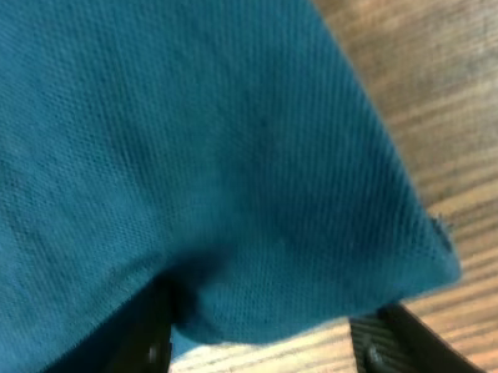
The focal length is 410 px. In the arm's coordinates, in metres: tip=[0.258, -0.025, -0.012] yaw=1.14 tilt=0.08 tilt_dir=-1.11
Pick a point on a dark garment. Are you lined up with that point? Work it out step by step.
Dark garment: at (130, 137)
Where the gripper would land: (268, 295)
Offset right in the picture ≈ -0.025 m
Offset up in the picture ≈ 0.042 m
Picture right, in the arm's axes = (cos(yaw), sin(yaw)) = (cos(1.14), sin(1.14)) = (0.418, 0.909)
Picture up, in the arm's axes = (-sin(yaw), cos(yaw)) = (-0.909, 0.418)
Move = offset right × picture right + offset up × picture up = -0.025 × (0.418, 0.909) + 0.042 × (-0.909, 0.418) = (-0.049, -0.005) m
Goal = tip + move = (0.258, -0.025) + (-0.049, -0.005) = (0.209, -0.030) m
Distance to move = √((-0.049)² + (-0.005)²) = 0.049 m
Lined up (within 0.02 m)? 0.049 ≥ 0.02, so no
